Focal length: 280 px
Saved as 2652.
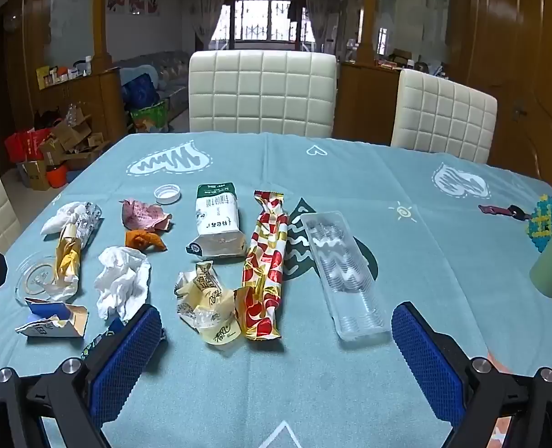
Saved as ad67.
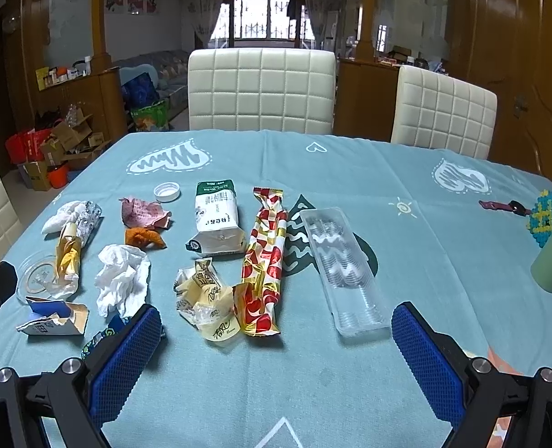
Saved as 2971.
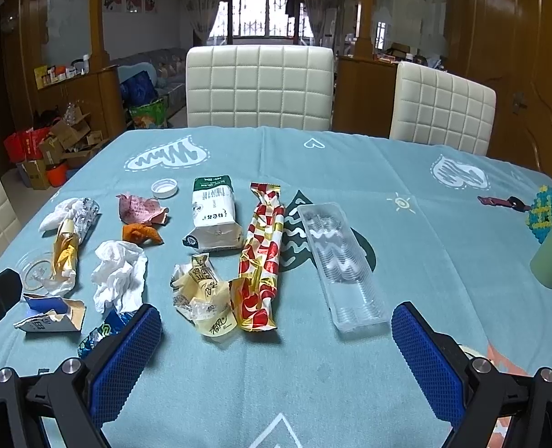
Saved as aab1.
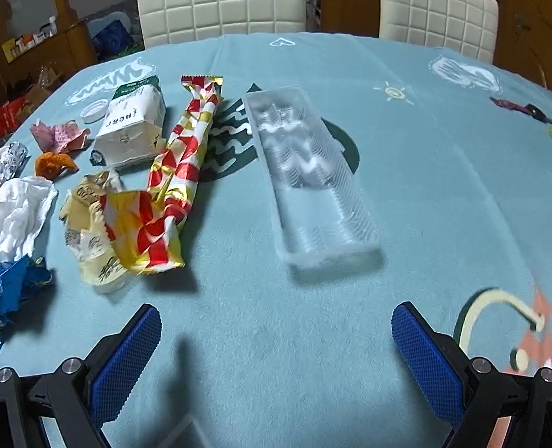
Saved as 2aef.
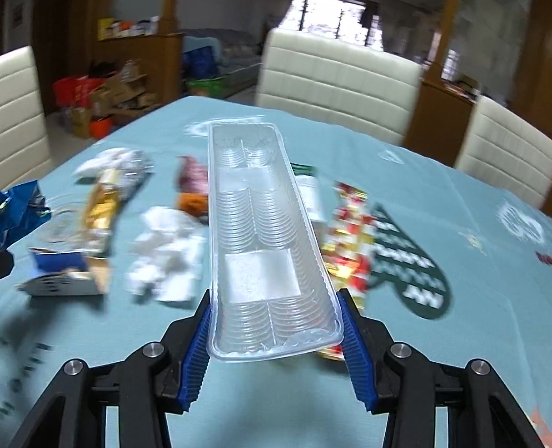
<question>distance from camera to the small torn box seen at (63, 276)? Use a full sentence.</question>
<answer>Looking through the camera, the small torn box seen at (63, 276) is about 16.2 centimeters away.</answer>
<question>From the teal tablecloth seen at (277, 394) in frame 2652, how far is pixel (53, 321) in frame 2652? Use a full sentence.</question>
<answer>In the real scene, the teal tablecloth seen at (277, 394) in frame 2652 and pixel (53, 321) in frame 2652 are separated by 21.0 centimeters, point to point.</answer>
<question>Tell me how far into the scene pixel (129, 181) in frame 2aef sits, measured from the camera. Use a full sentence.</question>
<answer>From the lens, pixel (129, 181) in frame 2aef is about 27.7 centimeters away.</answer>
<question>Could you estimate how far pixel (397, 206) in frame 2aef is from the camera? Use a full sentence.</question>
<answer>In camera coordinates, pixel (397, 206) in frame 2aef has a depth of 35.8 centimeters.</answer>
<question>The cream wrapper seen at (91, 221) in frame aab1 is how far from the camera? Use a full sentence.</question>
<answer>The cream wrapper seen at (91, 221) in frame aab1 has a depth from the camera of 14.3 centimeters.</answer>
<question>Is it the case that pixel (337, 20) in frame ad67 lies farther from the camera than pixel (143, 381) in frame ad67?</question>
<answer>Yes.</answer>
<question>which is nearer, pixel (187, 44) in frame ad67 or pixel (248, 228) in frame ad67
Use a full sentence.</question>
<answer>Of pixel (187, 44) in frame ad67 and pixel (248, 228) in frame ad67, nearest the camera position is pixel (248, 228) in frame ad67.</answer>
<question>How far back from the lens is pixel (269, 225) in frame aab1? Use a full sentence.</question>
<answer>The depth of pixel (269, 225) in frame aab1 is 16.3 centimeters.</answer>
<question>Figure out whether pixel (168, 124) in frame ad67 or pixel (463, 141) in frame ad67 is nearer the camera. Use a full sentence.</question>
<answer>Checking pixel (463, 141) in frame ad67 against pixel (168, 124) in frame ad67, the one with less depth is pixel (463, 141) in frame ad67.</answer>
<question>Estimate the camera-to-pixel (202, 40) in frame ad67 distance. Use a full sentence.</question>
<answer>Seen from the camera, pixel (202, 40) in frame ad67 lies at a depth of 471.6 centimeters.</answer>
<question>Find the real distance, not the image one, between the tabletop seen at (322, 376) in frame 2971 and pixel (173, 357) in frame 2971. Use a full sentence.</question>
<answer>Pixel (173, 357) in frame 2971 lies at a distance from the tabletop seen at (322, 376) in frame 2971 of about 12.3 centimeters.</answer>
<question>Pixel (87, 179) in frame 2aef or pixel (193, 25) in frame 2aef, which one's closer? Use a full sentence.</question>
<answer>Of pixel (193, 25) in frame 2aef and pixel (87, 179) in frame 2aef, the one in front from the camera's view is pixel (87, 179) in frame 2aef.</answer>
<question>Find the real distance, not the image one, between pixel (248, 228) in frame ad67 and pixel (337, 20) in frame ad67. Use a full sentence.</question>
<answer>The straight-line distance between pixel (248, 228) in frame ad67 and pixel (337, 20) in frame ad67 is 542.3 centimeters.</answer>
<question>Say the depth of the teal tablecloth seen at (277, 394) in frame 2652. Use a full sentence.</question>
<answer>The distance from the camera to the teal tablecloth seen at (277, 394) in frame 2652 is 18.9 centimeters.</answer>
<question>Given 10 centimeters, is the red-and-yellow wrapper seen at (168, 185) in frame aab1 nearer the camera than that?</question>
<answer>No.</answer>
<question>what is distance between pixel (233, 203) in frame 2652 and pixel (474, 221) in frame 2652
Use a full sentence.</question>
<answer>Measured point to point, pixel (233, 203) in frame 2652 and pixel (474, 221) in frame 2652 are 39.7 centimeters apart.</answer>
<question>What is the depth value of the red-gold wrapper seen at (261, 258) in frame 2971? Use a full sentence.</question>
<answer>The camera sees the red-gold wrapper seen at (261, 258) in frame 2971 at a depth of 27.8 centimeters.</answer>
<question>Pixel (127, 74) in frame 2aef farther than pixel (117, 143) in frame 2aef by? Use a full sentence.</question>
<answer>Compared with pixel (117, 143) in frame 2aef, pixel (127, 74) in frame 2aef is farther from the lens by 140.1 centimeters.</answer>
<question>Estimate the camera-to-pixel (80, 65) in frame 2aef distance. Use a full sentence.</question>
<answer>The estimated depth of pixel (80, 65) in frame 2aef from the camera is 180.7 centimeters.</answer>
